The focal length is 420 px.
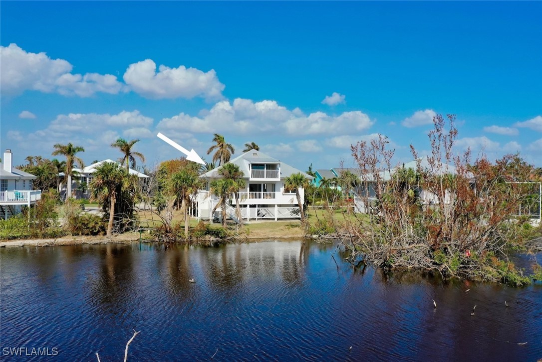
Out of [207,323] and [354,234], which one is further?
[354,234]

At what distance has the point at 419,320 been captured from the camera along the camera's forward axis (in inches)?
645

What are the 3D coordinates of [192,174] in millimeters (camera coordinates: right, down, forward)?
(-5991, -513, 32344)

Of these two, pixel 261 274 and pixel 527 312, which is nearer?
pixel 527 312

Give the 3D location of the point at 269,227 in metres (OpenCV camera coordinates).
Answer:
(-0.11, 4.05, 37.19)

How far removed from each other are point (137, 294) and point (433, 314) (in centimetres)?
1280

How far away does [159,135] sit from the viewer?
816 inches

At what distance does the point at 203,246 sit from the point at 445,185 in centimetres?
1721

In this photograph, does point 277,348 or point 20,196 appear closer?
point 277,348

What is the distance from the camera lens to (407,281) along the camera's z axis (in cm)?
2173

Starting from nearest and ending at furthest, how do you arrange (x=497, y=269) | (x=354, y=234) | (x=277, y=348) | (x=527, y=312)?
(x=277, y=348) → (x=527, y=312) → (x=497, y=269) → (x=354, y=234)

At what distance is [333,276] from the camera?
22.8 meters

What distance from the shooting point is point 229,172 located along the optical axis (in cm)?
3609

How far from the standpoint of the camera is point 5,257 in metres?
26.2

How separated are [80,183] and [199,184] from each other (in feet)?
108

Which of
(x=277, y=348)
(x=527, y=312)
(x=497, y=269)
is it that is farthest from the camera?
(x=497, y=269)

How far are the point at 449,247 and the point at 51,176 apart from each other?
169ft

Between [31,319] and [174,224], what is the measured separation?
1838 cm

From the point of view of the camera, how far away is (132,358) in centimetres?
1332

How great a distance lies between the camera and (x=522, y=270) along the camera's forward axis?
72.6 feet

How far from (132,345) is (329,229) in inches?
857

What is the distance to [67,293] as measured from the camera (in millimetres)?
19188

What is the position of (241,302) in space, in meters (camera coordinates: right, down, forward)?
(-1.28, 5.25, 18.33)
